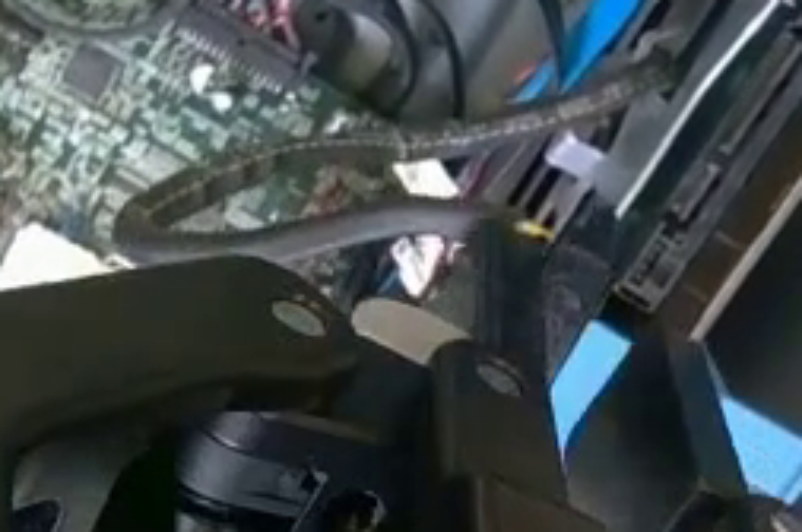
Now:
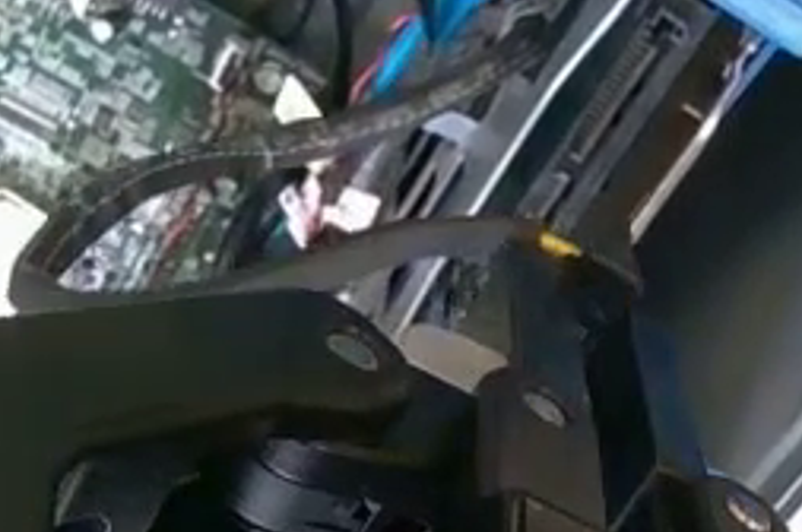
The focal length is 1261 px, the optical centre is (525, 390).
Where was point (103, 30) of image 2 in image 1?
[222, 102]
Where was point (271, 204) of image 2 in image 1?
[384, 256]
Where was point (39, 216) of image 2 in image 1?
hidden
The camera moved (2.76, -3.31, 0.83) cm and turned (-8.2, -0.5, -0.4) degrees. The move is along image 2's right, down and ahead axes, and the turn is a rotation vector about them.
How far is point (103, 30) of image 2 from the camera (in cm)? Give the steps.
Match in image 1: (222, 102)
Lens distortion: small
Without the rotation = (222, 102) rotated by (8.2, 0.5, 0.4) degrees = (223, -97)
Disparity in y = -97 − 30 = -127 px
Pixels from centre = -97 − 390 = -487 px
Depth = (focal length × move down − pixels from centre × move ahead) / disparity = (1261 × (-3.31) − (-487) × 0.83) / (-127) = (-4173.91 − (-404.21)) / (-127) = -3769.7 / (-127) = 29.7 cm
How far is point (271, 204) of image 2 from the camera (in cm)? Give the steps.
Match in image 1: (384, 256)
Lens distortion: small
Without the rotation = (384, 256) rotated by (8.2, 0.5, 0.4) degrees = (393, 69)
Disparity in y = 69 − 204 = -135 px
Pixels from centre = 69 − 390 = -321 px
Depth = (focal length × move down − pixels from centre × move ahead) / disparity = (1261 × (-3.31) − (-321) × 0.83) / (-135) = (-4173.91 − (-266.43)) / (-135) = -3907.48 / (-135) = 28.9 cm
